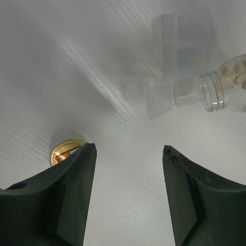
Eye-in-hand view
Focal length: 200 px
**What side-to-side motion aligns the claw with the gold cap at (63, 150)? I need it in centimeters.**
5.9 cm left

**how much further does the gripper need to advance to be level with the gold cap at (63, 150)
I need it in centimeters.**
1.6 cm

